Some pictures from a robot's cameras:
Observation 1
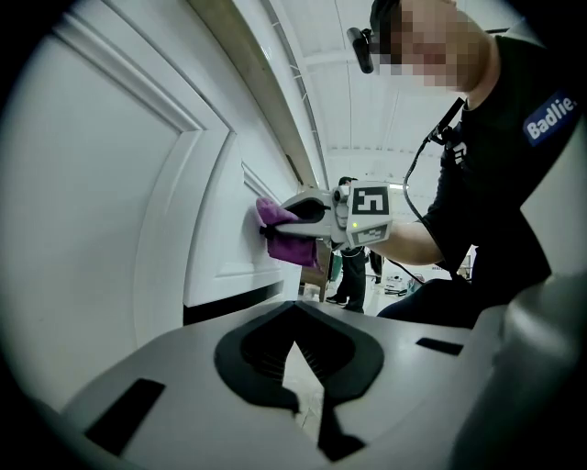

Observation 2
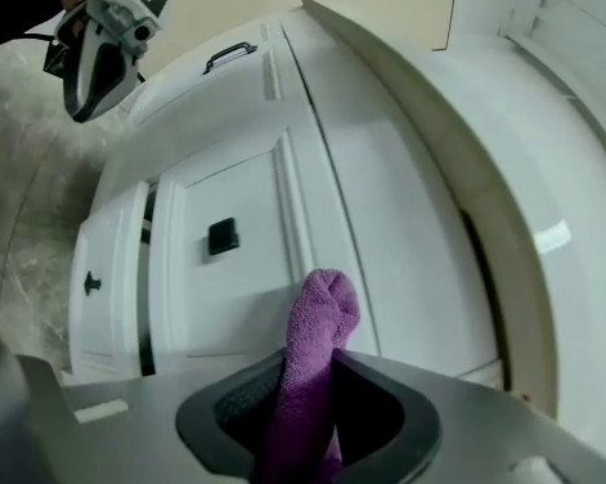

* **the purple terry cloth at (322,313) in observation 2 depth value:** 4 inches.
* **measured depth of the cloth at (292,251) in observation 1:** 10 inches.
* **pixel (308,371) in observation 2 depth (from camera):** 3 inches.
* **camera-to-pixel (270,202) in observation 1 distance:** 9 inches.
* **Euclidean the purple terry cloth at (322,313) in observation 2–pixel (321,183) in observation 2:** 4 inches.
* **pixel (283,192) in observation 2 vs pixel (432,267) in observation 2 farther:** Pixel (283,192) in observation 2.
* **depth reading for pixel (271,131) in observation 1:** 9 inches.
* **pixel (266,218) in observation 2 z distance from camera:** 7 inches.
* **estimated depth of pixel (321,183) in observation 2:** 6 inches.
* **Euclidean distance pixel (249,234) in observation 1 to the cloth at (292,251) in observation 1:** 3 inches.
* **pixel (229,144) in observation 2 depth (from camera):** 8 inches.
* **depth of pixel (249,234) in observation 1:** 9 inches.
